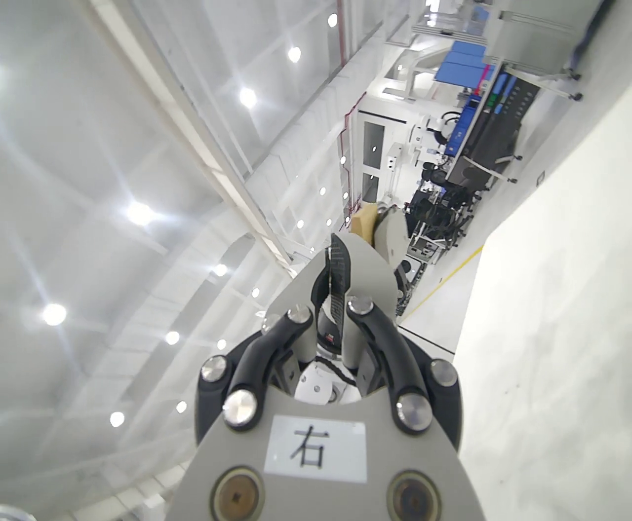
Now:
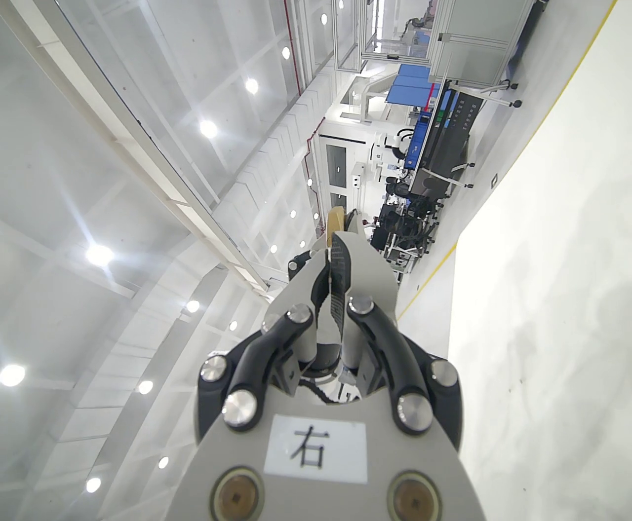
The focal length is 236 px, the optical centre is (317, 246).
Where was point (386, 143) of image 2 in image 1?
[428, 125]
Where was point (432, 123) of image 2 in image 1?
[481, 108]
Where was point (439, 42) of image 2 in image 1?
[499, 20]
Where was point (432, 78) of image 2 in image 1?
[488, 58]
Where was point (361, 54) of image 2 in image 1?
[413, 27]
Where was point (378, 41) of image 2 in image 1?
[433, 14]
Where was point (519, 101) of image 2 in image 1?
[580, 95]
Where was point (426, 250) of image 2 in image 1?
[455, 243]
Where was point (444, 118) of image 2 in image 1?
[495, 103]
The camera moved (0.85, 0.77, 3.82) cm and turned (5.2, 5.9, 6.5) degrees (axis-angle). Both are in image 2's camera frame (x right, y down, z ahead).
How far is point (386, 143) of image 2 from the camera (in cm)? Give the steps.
In image 1: (428, 125)
Lens distortion: small
With the camera's turn undone = (428, 125) rotated by (-5.2, -5.9, -6.5) degrees = (384, 145)
Disparity in x = 384 - 386 = -2 px, too small to triangulate
Depth by eye: about 404.8 cm
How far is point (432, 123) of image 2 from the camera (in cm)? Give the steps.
In image 1: (481, 108)
Lens distortion: small
With the camera's turn undone = (481, 108) rotated by (-5.2, -5.9, -6.5) degrees = (427, 128)
Disparity in x = 427 - 432 = -5 px, too small to triangulate
Depth by eye: about 253.3 cm
